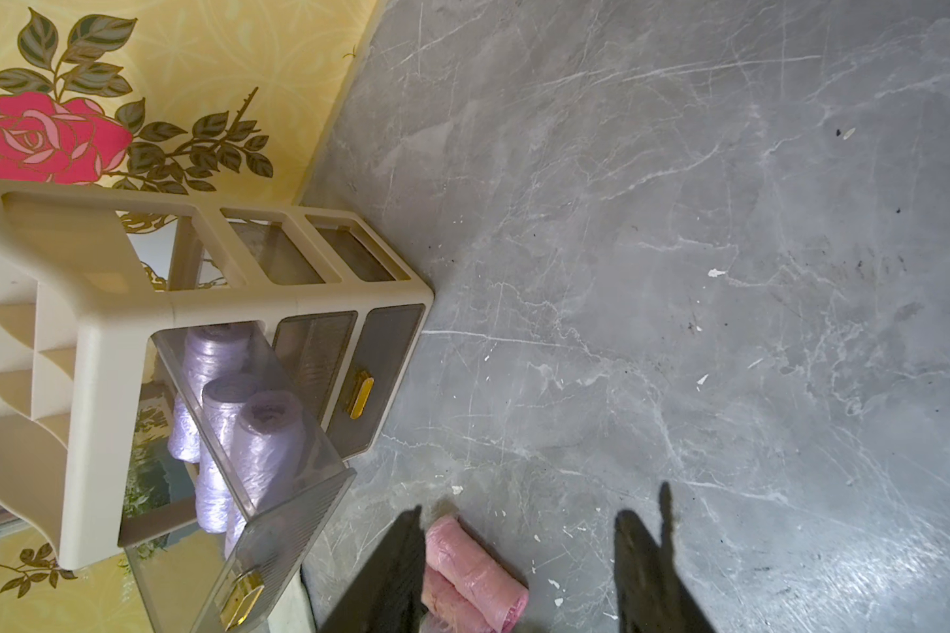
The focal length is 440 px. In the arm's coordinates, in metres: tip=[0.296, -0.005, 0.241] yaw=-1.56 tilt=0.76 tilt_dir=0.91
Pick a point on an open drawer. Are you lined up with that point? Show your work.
Open drawer: at (274, 542)
Going straight down, the gripper lands at: (732, 363)
Offset right in the picture: about -0.196 m
Offset up in the picture: about -0.089 m
Picture right, in the arm's axes = (cos(yaw), sin(yaw)) = (cos(-1.56), sin(-1.56)) = (0.011, -1.000)
Picture up, in the arm's axes = (-sin(yaw), cos(yaw)) = (1.000, 0.011)
Move = offset right * picture right + offset up * picture up = -0.196 * (0.011, -1.000) + (-0.089) * (1.000, 0.011) = (-0.091, 0.195) m
New position = tip + move = (0.296, -0.005) + (-0.091, 0.195) = (0.205, 0.190) m
Length of the move = sqrt((-0.091)^2 + 0.195^2) = 0.215 m
Lined up (within 0.02 m)? 0.215 >= 0.02, so no
